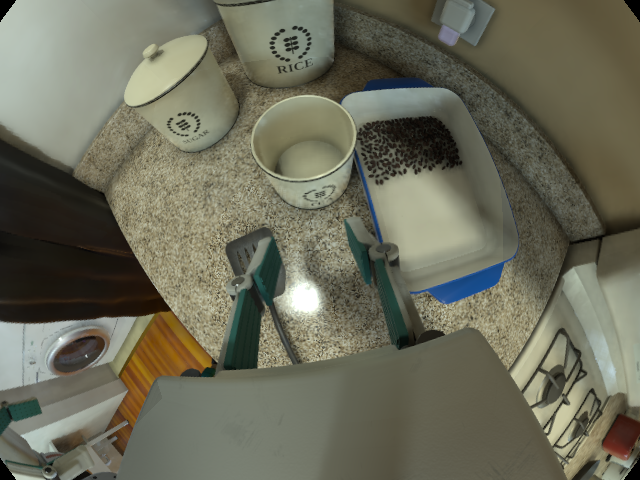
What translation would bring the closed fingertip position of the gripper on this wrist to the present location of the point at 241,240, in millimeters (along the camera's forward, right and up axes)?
(154, -108, 8)

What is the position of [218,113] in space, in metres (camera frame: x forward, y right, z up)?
(0.316, -0.165, 0.205)

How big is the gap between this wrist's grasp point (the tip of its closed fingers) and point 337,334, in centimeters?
18.7

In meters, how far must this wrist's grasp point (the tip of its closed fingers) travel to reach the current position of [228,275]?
0.211

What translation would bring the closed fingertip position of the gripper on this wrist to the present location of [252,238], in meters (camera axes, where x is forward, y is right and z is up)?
(0.153, -0.091, 0.010)

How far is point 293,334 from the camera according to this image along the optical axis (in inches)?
12.29

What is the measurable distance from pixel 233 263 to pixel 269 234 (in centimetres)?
6.9

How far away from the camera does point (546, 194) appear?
300 millimetres

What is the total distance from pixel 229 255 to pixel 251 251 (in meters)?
0.035

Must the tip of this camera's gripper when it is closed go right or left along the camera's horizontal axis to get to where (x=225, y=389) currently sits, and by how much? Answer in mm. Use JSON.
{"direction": "left", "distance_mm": 18}

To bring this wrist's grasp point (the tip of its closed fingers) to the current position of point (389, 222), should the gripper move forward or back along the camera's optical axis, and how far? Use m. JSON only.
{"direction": "forward", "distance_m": 0.151}

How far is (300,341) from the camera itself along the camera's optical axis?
0.310 meters

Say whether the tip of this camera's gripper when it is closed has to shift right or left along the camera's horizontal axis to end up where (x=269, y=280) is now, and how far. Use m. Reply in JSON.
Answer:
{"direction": "left", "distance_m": 0.028}

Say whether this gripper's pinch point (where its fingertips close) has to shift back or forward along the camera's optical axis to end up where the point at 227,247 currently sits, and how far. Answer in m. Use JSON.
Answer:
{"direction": "forward", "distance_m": 0.153}

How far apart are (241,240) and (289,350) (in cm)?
17.0

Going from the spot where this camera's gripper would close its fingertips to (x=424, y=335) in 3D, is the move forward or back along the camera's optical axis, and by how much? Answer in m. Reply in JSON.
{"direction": "back", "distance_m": 0.118}

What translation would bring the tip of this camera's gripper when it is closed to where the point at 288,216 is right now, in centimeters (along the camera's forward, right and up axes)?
(16.6, -4.0, 4.3)

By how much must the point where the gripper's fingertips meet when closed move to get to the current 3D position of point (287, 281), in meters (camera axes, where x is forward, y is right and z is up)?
(0.152, -0.040, -0.050)

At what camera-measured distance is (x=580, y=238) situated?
26.8 cm

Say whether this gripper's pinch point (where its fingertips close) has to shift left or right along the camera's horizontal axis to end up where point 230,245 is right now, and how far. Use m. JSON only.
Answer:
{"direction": "left", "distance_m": 0.126}
